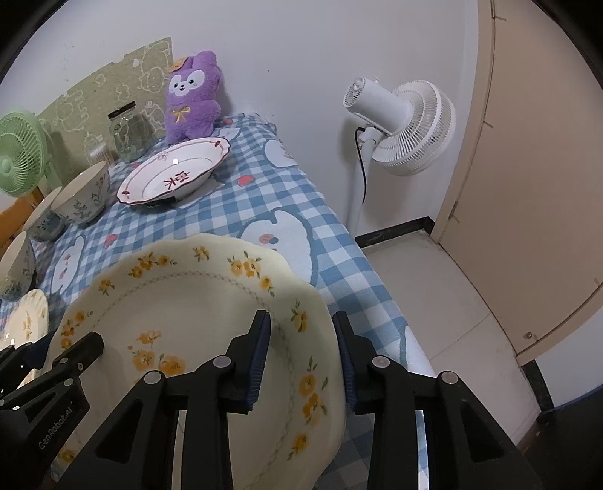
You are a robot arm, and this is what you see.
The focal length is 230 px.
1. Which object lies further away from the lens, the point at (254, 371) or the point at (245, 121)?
The point at (245, 121)
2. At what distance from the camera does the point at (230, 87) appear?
Approx. 44.7 centimeters
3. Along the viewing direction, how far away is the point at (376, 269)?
Approx. 107.0 centimeters
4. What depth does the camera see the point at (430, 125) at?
Approx. 38.5 centimeters
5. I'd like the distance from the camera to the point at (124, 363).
Approx. 11.4 centimeters
